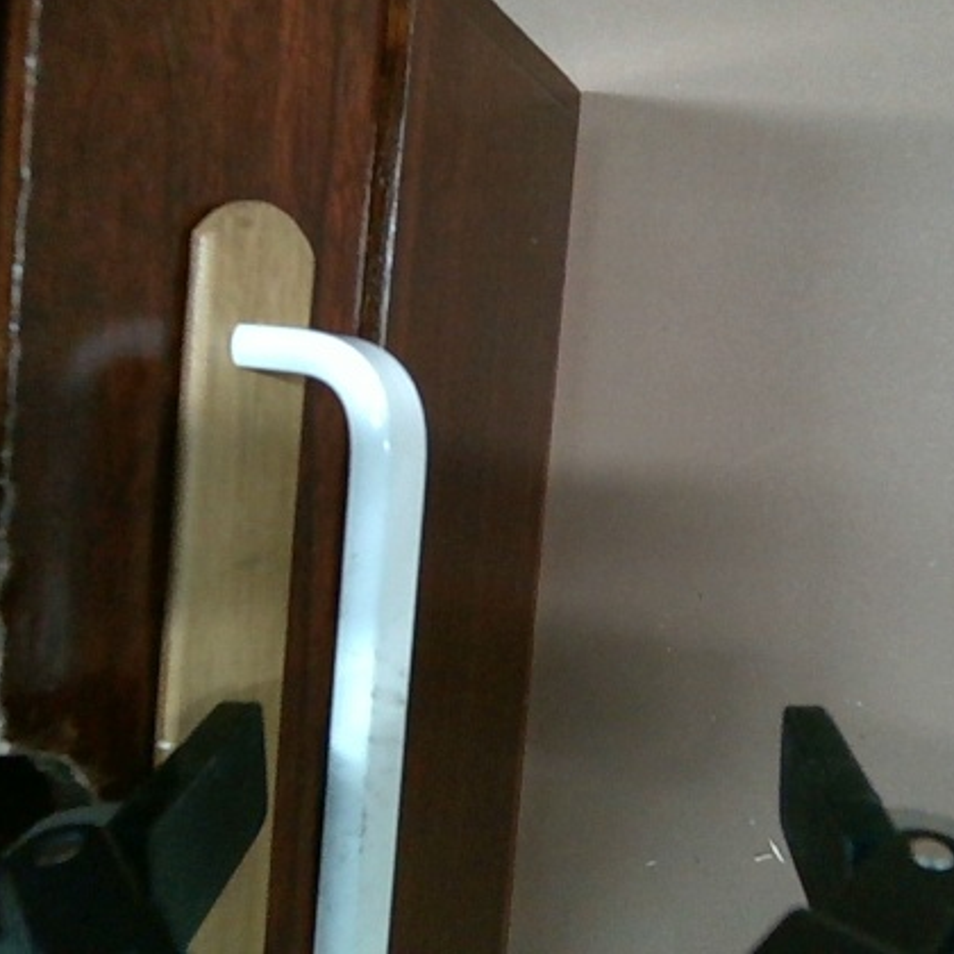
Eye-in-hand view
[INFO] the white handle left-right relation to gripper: left
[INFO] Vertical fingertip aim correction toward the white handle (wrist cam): up
